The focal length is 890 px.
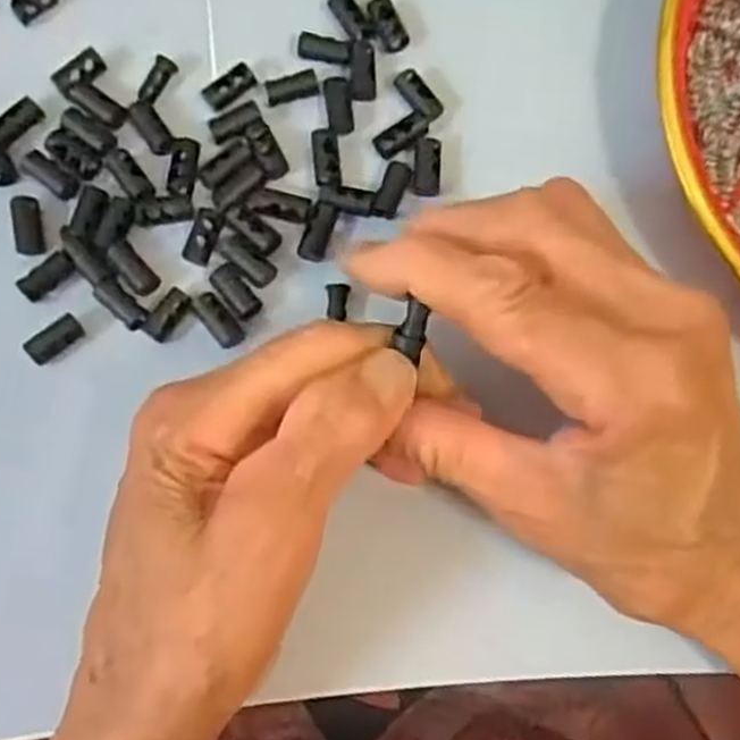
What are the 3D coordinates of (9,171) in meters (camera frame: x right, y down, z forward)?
(-0.121, -0.066, 0.307)

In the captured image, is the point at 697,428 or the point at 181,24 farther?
the point at 181,24

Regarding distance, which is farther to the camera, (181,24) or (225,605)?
(181,24)

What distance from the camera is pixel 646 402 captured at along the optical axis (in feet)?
0.648

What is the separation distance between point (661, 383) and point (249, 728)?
316 millimetres

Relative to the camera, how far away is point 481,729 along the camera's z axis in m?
0.412

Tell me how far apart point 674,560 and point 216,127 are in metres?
0.201

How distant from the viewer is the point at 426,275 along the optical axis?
0.712 feet

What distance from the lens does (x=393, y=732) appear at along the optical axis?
407 millimetres

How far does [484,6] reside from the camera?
354 mm

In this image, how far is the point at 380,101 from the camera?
308mm

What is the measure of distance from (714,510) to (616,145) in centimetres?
14.3

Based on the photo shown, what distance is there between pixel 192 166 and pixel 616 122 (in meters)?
0.145

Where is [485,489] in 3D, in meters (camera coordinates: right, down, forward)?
(0.029, 0.031, 0.226)

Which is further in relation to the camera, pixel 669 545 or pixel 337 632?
pixel 337 632

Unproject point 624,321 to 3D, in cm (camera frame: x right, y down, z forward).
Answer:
(6.1, -1.1, 21.1)

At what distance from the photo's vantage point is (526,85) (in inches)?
14.35

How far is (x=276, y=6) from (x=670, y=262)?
0.165 m

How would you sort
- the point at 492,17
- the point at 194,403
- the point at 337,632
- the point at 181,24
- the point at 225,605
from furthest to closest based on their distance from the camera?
the point at 492,17
the point at 181,24
the point at 337,632
the point at 194,403
the point at 225,605

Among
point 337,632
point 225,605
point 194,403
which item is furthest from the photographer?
point 337,632

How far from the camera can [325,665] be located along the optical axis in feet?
0.905

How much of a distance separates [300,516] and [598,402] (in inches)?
2.89

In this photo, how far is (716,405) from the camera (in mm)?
207
